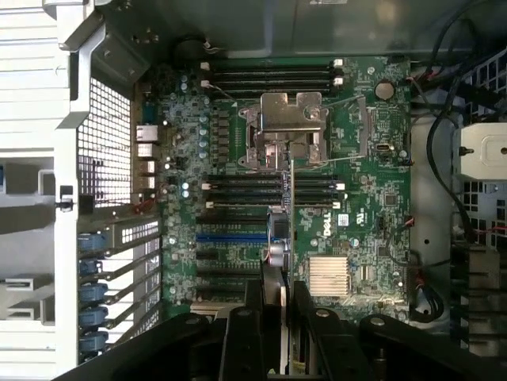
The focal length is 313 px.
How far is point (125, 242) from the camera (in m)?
0.277
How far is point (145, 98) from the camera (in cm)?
36.1
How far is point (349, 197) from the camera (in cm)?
34.9
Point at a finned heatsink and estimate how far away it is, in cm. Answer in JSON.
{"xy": [330, 276], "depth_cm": 34.6}
